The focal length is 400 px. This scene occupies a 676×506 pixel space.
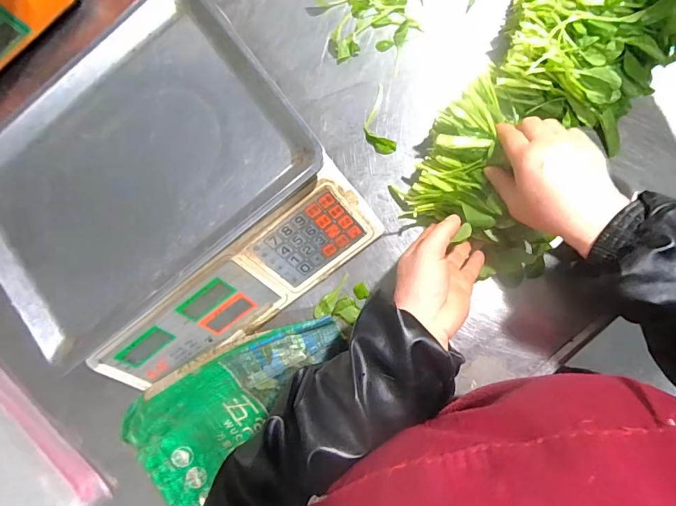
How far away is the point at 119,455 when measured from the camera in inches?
20.45

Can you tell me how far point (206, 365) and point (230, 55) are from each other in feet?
1.040

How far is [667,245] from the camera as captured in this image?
0.252 m

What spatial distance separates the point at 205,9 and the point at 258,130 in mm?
120

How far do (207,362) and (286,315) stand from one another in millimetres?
95

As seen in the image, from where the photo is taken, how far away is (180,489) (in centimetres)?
48.6

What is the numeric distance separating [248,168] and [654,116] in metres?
0.411

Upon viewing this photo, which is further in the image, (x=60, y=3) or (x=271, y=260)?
(x=60, y=3)

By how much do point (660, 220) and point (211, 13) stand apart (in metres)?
0.418

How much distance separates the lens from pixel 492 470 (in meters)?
0.214

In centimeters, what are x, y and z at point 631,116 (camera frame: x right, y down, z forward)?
(30.2, -14.1, 36.9)

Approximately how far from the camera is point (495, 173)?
1.201 ft

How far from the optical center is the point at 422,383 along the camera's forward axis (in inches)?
11.85

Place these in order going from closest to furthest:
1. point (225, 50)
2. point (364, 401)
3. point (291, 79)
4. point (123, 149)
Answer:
point (364, 401), point (225, 50), point (123, 149), point (291, 79)

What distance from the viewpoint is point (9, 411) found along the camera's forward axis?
54.5 centimetres

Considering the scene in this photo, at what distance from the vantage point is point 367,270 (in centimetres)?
45.1

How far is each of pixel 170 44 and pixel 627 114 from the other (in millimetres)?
463

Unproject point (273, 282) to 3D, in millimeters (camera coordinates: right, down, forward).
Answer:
(-66, 31, 439)

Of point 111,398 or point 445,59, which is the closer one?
point 445,59

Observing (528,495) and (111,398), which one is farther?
(111,398)

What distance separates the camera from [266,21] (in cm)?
48.6

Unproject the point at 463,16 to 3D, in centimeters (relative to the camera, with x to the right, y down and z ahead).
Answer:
(14.2, -26.7, 42.5)

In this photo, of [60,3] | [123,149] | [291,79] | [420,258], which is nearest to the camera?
[420,258]
